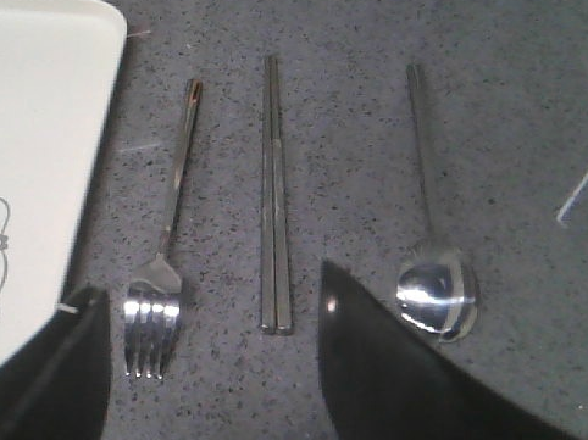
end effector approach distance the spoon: 15 cm
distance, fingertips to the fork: 16 cm
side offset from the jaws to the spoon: Right 10 cm
